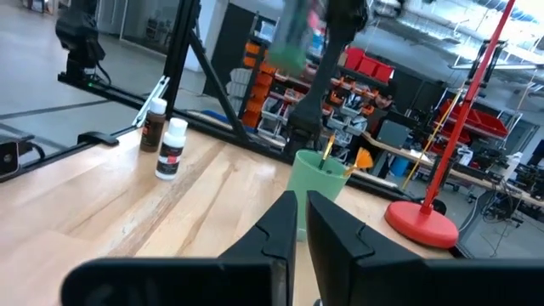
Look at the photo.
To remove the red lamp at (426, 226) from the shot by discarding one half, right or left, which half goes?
right

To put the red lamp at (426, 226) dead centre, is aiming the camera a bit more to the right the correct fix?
yes

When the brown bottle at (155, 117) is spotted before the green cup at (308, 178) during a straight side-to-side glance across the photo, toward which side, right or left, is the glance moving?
right

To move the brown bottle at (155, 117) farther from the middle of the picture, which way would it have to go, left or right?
left

